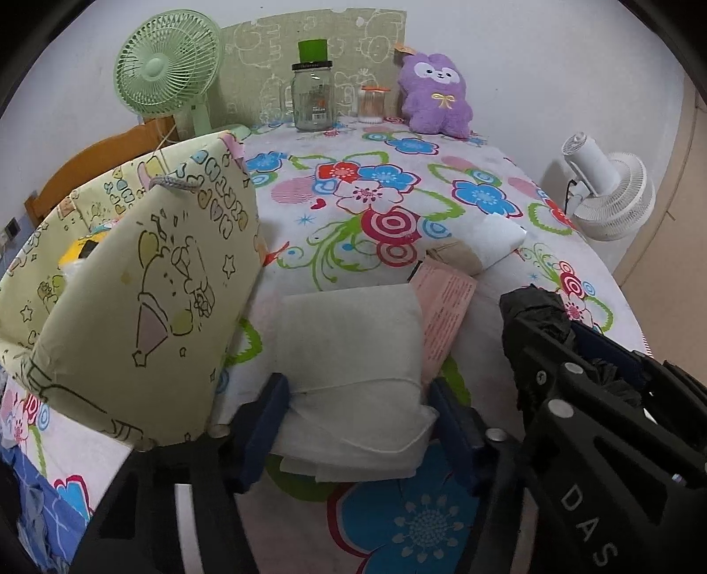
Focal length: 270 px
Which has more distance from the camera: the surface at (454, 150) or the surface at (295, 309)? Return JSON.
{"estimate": "surface at (454, 150)"}
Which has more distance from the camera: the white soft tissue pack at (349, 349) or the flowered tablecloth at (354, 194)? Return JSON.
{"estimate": "flowered tablecloth"}
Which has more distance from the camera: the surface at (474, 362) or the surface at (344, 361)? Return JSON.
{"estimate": "surface at (474, 362)"}
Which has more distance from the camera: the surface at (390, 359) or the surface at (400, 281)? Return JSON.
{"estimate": "surface at (400, 281)"}
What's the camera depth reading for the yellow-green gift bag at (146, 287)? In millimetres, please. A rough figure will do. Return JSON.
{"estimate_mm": 71}
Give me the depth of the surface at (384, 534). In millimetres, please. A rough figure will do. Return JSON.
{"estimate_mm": 87}
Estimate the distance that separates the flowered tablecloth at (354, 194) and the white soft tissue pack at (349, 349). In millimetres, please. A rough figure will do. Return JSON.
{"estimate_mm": 188}
